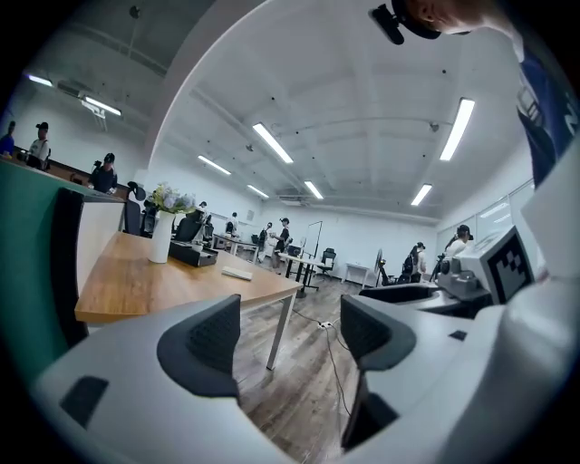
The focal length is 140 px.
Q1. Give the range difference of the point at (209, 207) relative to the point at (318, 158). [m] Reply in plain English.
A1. by 0.99 metres

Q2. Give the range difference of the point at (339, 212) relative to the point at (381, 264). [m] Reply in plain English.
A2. by 1.90 metres

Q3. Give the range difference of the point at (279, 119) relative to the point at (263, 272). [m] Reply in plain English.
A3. by 1.60 metres

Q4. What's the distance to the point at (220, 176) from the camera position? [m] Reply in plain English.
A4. Depth: 5.01 metres.

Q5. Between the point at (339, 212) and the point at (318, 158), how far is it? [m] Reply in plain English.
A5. Just about 2.48 metres.

